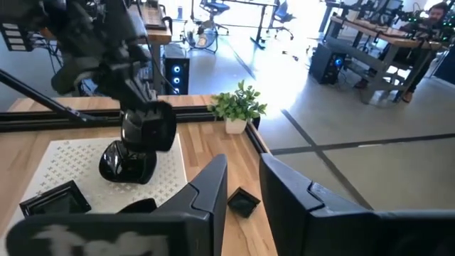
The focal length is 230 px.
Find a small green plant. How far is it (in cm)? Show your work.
Location: (236, 106)
Edge pixels: (217, 116), (259, 93)
Apparent size = √((259 - 217)² + (116 - 93)²) = 48 px
Actual size ≈ 15.1 cm
Depth = focal length × actual size / apparent size = 230 × 15.1 / 48 = 72.4 cm
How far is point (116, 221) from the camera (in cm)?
3.5
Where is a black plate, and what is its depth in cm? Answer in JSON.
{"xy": [62, 200], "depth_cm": 31.1}
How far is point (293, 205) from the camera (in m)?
0.068
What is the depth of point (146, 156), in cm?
37.5
